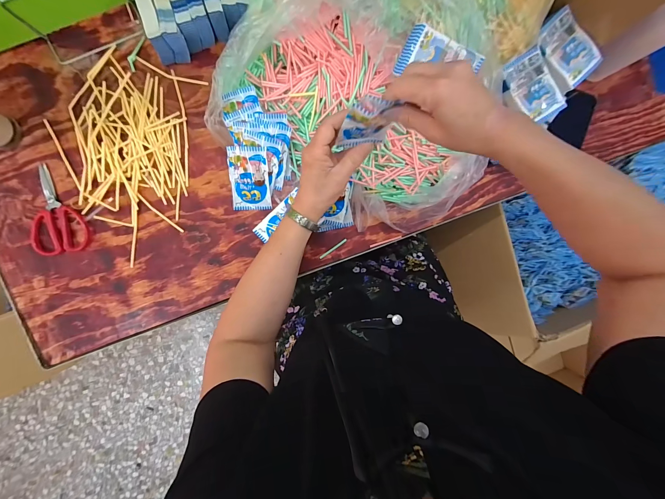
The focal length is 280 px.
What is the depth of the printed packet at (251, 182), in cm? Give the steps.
Opposite edges: (245, 146), (254, 210)
Actual size ≈ 10.8 cm
Size in the image = √((254 − 245)² + (210 − 146)²) = 65 px
Depth = focal length × actual size / size in the image = 280 × 10.8 / 65 = 46.5 cm
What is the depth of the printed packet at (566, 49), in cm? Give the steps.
Opposite edges: (546, 20), (587, 77)
Actual size ≈ 11.0 cm
Size in the image = √((587 − 546)² + (77 − 20)²) = 70 px
Depth = focal length × actual size / size in the image = 280 × 11.0 / 70 = 44.0 cm
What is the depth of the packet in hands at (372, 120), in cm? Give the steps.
Opposite edges: (376, 95), (345, 149)
Actual size ≈ 7.2 cm
Size in the image = √((376 − 345)² + (149 − 95)²) = 62 px
Depth = focal length × actual size / size in the image = 280 × 7.2 / 62 = 32.5 cm
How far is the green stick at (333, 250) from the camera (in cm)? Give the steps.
Opposite edges: (319, 258), (347, 239)
Actual size ≈ 6.2 cm
Size in the image = √((347 − 319)² + (258 − 239)²) = 34 px
Depth = focal length × actual size / size in the image = 280 × 6.2 / 34 = 51.1 cm
